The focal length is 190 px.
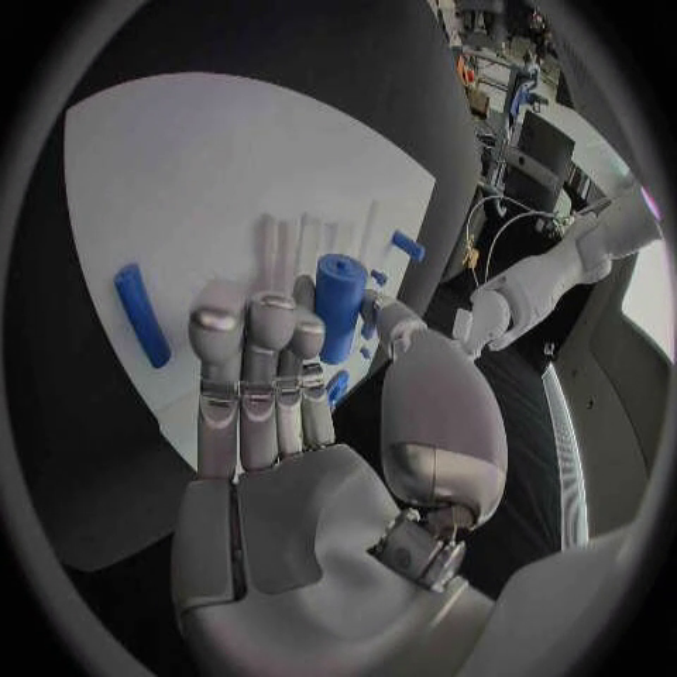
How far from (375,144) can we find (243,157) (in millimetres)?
119

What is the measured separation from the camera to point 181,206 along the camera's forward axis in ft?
0.233

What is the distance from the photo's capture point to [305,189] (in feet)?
0.391

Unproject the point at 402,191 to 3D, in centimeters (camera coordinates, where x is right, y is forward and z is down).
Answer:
(8.3, 19.6, -14.4)

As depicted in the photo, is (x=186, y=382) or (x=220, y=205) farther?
(x=186, y=382)

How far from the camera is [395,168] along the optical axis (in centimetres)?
16.7

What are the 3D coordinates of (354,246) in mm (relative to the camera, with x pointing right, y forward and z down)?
(21, 190, -78)

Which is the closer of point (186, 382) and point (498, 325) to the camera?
point (186, 382)

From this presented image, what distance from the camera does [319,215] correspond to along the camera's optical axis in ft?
0.458

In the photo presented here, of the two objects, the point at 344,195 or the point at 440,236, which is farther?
the point at 440,236

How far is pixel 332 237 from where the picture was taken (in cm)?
16.2

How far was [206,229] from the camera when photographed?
0.088 metres

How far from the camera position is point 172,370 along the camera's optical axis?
110 mm

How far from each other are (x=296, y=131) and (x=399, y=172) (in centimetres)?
13.6

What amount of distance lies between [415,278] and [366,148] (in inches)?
12.42

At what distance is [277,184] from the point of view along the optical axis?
0.104 m

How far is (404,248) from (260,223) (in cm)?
17.9

